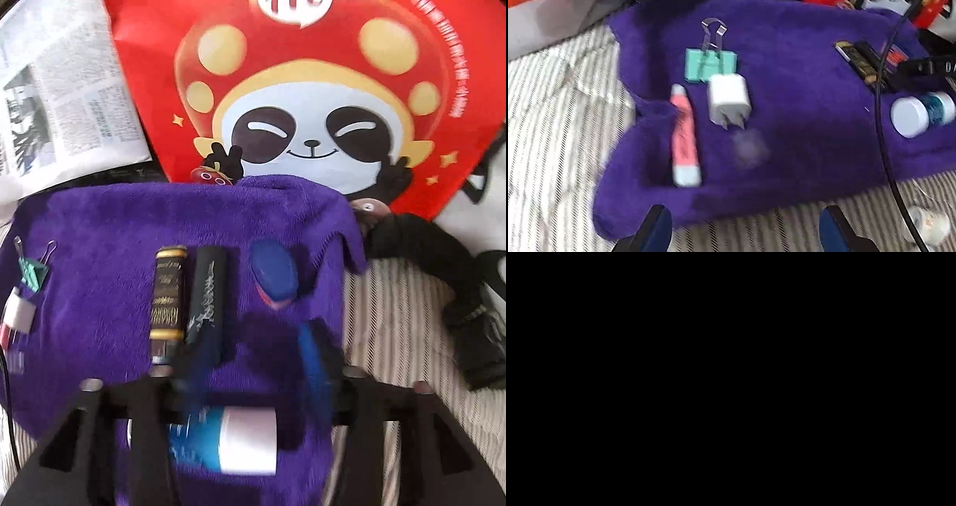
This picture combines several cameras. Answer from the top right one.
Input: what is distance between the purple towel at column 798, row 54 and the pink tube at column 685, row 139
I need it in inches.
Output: 6.3 inches
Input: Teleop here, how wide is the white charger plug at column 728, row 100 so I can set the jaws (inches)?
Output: 1.2 inches
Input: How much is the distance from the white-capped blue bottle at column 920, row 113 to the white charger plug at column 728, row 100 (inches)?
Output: 6.8 inches
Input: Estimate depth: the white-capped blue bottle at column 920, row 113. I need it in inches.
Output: 9.0 inches
